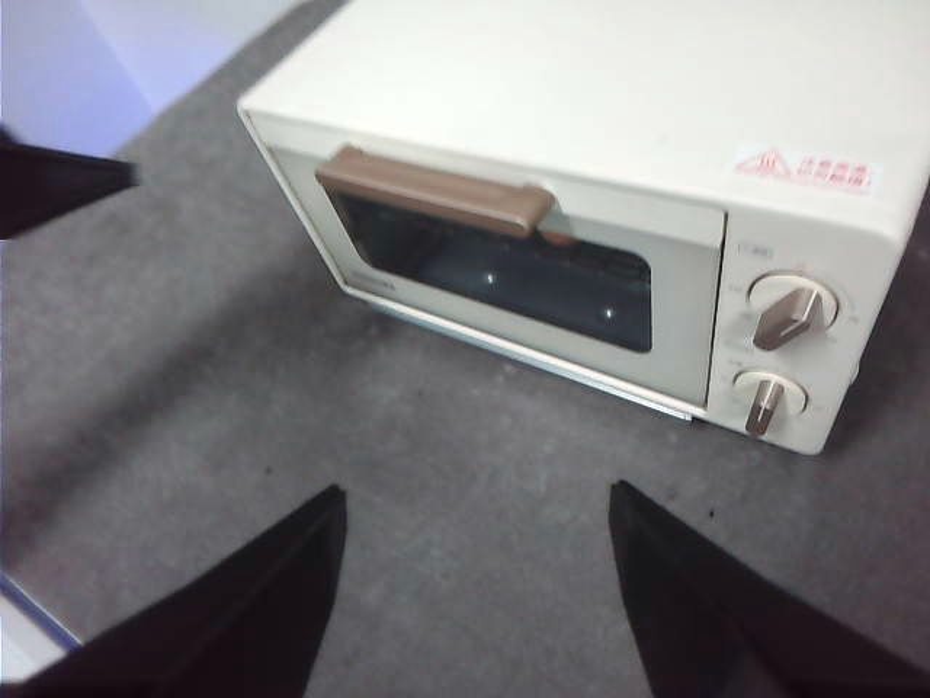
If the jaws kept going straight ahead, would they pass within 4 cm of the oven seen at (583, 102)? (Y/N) N
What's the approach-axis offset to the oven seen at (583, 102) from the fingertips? approximately 24.1 cm
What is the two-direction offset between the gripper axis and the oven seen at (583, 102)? 5.2 cm right, 6.7 cm up
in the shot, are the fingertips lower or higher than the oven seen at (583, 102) lower
